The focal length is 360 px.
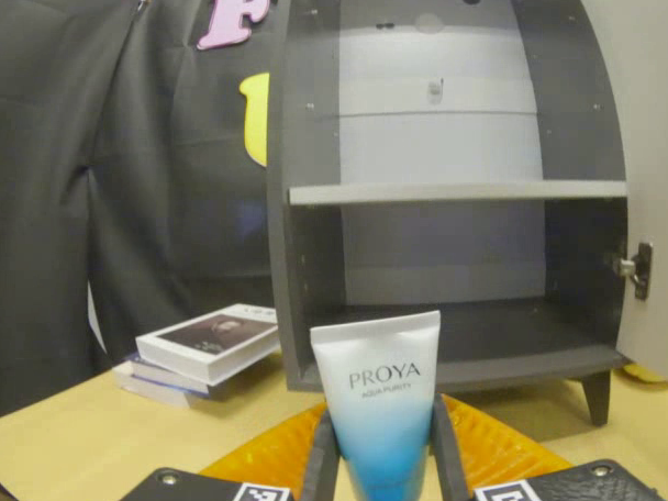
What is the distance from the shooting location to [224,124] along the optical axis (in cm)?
93.9

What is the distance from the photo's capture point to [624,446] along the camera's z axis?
267 millimetres

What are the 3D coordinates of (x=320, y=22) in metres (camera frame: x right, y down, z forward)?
(-0.036, -0.398, 0.437)

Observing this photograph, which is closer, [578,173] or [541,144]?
[578,173]

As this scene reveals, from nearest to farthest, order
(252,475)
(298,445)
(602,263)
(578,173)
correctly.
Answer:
(252,475), (298,445), (602,263), (578,173)

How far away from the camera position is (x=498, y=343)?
0.398m

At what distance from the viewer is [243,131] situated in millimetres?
935

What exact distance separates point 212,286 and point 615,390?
3.377ft

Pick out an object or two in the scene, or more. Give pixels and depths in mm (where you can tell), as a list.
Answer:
- dark cabinet (451, 160): 584 mm
- wooden table (66, 457)

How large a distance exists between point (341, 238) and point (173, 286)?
67.9 cm

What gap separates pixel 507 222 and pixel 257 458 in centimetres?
59.7

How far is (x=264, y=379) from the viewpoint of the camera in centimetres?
63.8

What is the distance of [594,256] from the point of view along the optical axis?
1.237 ft

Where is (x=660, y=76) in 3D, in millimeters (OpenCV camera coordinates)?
(296, -182, 176)

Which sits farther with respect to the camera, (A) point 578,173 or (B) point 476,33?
(B) point 476,33

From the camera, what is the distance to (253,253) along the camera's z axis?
96.8cm

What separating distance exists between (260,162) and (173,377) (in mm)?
674

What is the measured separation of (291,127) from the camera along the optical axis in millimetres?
359
